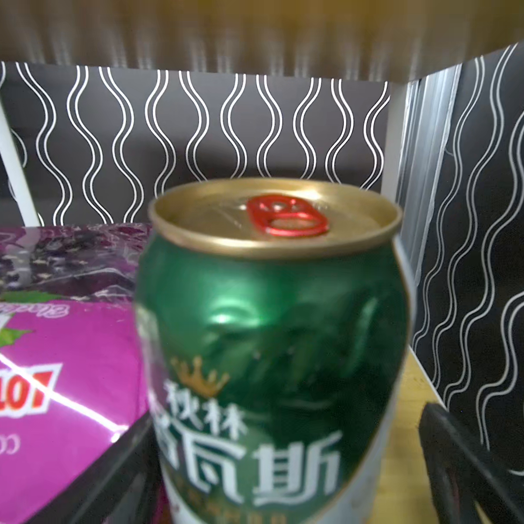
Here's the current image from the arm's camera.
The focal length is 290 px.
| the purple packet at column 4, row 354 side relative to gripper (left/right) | Left. |
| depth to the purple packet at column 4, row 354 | 0.093 m. |
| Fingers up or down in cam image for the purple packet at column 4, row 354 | Up. |
